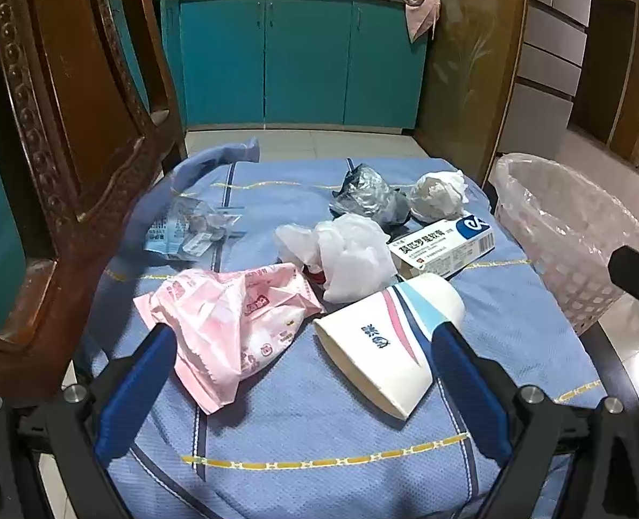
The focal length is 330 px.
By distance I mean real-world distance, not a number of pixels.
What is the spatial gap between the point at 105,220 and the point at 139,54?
0.782 ft

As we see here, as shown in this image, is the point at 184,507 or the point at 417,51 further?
the point at 417,51

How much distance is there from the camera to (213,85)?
1.447 m

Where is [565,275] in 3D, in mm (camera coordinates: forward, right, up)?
(294, 273, -23)

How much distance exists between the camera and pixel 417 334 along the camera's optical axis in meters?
0.204

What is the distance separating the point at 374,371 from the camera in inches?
7.37

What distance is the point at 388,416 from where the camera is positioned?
197 millimetres

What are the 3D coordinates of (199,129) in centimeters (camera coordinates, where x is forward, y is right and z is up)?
(160.6, -64.8, 69.9)

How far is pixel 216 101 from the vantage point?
1512 millimetres

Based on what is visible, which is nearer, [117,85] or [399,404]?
[399,404]

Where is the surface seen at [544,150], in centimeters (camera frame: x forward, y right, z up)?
(170.1, 147.8, 67.2)

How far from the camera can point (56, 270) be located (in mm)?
142

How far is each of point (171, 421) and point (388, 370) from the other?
137 millimetres

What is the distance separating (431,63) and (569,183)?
1.366 meters

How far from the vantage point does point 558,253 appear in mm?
281

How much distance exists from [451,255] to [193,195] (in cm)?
29.3

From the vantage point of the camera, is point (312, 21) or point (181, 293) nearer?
point (181, 293)

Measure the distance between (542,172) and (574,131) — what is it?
3.643 m

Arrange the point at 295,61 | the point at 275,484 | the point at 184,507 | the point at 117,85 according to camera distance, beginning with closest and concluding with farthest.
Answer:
the point at 184,507 < the point at 275,484 < the point at 117,85 < the point at 295,61

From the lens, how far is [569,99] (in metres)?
1.450

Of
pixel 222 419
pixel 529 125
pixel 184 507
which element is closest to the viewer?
pixel 184 507

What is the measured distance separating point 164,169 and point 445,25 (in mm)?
1565

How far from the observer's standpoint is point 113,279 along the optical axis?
0.837ft
